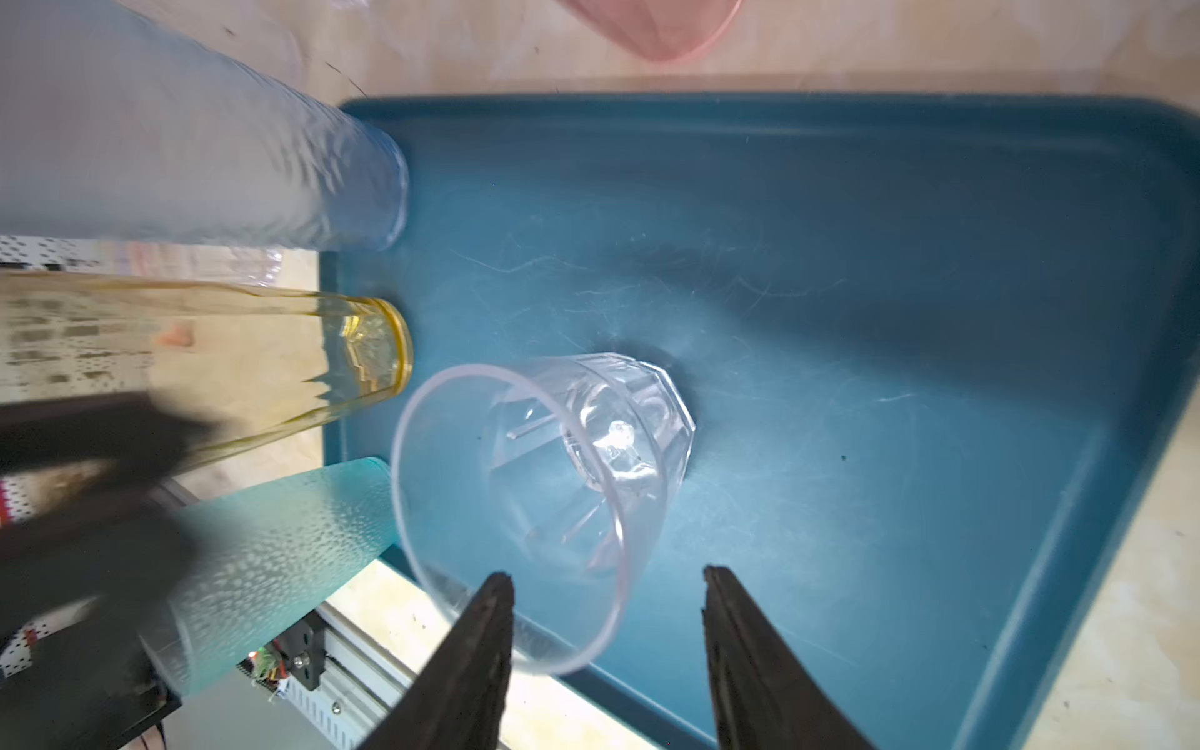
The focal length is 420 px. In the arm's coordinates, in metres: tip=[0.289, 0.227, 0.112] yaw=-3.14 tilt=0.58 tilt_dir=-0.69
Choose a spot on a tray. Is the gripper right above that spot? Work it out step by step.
Tray: at (902, 279)
Spot straight below the gripper: (710, 470)
Offset right in the image ≈ 0.064 m
Offset up in the image ≈ 0.075 m
Image right, in the arm's axes = (cos(yaw), sin(yaw)) = (cos(-3.14), sin(-3.14)) = (-1.000, -0.002)
Image up, in the arm's axes = (-sin(yaw), cos(yaw)) = (0.002, -1.000)
Move = offset right * image right + offset up * image up = 0.064 * (-1.000, -0.002) + 0.075 * (0.002, -1.000) = (-0.064, -0.075) m
New position = tip + move = (0.289, 0.227) + (-0.064, -0.075) = (0.225, 0.152) m
Distance to move = sqrt((-0.064)^2 + (-0.075)^2) = 0.099 m
Lined up (within 0.02 m)? 0.099 >= 0.02, so no
